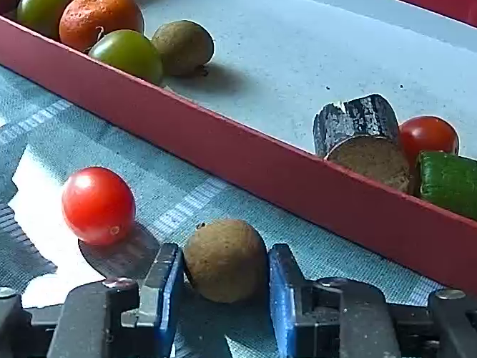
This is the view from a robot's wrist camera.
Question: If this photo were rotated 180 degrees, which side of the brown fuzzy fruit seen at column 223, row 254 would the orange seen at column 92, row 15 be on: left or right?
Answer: Right

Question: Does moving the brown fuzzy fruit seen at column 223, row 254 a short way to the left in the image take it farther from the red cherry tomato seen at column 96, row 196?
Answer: No

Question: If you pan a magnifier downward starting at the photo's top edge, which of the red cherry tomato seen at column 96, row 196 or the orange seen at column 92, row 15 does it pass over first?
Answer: The orange

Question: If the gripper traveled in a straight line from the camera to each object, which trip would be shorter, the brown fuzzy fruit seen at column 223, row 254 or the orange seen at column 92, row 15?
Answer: The brown fuzzy fruit

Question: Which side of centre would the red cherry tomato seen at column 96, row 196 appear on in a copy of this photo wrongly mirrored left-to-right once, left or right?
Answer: Right

